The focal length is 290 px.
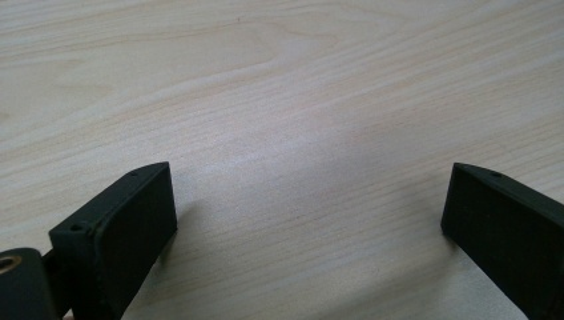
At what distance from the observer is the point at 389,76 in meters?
0.131

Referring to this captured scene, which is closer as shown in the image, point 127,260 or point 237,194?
point 127,260

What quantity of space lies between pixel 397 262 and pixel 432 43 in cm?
10.4

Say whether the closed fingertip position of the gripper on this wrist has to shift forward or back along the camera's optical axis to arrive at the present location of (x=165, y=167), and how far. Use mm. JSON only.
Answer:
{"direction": "back", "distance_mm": 29}

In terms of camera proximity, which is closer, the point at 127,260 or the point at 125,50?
the point at 127,260

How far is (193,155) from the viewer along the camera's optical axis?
0.117 m

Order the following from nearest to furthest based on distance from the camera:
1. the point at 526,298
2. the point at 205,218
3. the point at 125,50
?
the point at 526,298
the point at 205,218
the point at 125,50

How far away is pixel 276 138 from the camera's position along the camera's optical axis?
119mm

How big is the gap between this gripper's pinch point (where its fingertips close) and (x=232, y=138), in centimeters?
3.5

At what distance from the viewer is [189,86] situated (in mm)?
129

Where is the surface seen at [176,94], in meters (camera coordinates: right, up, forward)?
(-0.047, 0.029, 0.128)

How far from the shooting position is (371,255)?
0.103 metres

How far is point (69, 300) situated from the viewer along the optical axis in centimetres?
6.0

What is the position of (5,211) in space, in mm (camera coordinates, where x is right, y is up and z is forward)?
(-104, -19, 109)

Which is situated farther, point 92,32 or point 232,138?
point 92,32

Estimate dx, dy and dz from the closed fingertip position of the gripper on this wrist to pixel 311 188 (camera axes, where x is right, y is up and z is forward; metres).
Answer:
(0.002, -0.003, -0.002)

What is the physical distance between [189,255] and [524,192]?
101 millimetres

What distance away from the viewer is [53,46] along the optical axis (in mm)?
139

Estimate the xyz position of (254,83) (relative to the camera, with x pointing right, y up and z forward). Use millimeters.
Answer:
(-12, 34, 129)

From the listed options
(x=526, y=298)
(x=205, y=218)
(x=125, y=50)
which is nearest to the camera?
(x=526, y=298)

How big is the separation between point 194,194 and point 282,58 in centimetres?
7.3

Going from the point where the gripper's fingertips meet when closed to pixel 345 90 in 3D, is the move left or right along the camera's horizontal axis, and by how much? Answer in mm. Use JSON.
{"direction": "right", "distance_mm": 18}

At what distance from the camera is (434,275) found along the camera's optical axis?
0.101m

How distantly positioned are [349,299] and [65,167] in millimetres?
119

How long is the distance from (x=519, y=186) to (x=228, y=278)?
9.1cm

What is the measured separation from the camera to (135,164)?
0.378ft

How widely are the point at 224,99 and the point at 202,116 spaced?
0.040 ft
